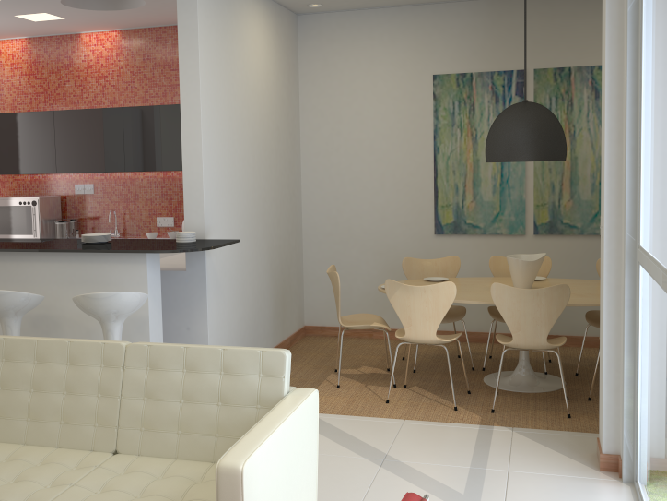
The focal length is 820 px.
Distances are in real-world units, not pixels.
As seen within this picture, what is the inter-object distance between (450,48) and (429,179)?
1.23 m

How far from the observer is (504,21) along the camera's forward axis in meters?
7.51

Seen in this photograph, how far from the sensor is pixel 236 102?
635 centimetres

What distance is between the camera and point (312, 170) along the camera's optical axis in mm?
8091

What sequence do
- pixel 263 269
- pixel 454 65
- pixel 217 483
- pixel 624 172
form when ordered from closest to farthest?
pixel 217 483 < pixel 624 172 < pixel 263 269 < pixel 454 65

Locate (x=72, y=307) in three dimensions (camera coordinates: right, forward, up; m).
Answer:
(-1.75, 5.38, -0.38)

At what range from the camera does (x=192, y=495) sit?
3.22 metres

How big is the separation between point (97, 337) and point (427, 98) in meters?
3.98

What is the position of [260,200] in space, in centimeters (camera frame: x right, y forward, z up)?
(-63, 693, 42)

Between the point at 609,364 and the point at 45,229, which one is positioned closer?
the point at 609,364

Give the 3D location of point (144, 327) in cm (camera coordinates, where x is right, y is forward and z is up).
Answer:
(-124, 527, -50)

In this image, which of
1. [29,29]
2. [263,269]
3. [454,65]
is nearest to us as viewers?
[263,269]

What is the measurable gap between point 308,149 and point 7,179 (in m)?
3.54

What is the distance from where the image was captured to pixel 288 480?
3.22 m

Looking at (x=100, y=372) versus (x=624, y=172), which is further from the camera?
(x=624, y=172)

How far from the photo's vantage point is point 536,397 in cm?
609

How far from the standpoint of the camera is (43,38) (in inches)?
341

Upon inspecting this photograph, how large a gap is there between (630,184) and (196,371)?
2410mm

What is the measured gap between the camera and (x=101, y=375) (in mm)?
3738

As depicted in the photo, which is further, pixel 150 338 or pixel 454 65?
pixel 454 65

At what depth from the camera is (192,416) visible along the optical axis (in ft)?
11.8

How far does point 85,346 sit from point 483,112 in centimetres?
492

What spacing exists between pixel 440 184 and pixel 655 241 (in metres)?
4.15
